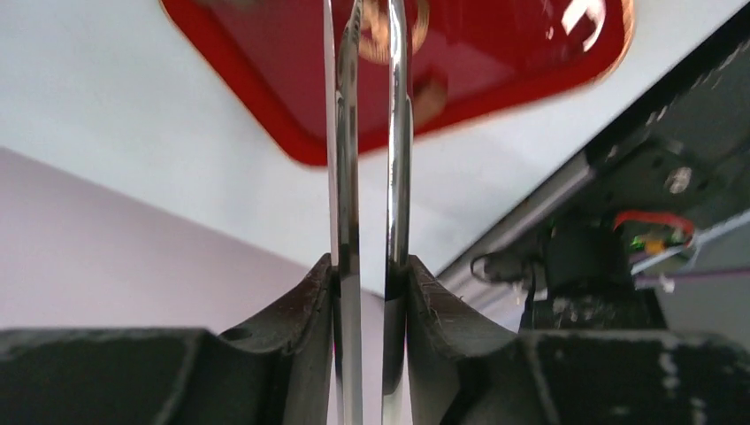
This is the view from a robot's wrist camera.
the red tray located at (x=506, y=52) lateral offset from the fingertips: right 8.2 cm
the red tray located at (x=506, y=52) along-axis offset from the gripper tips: 14.1 cm
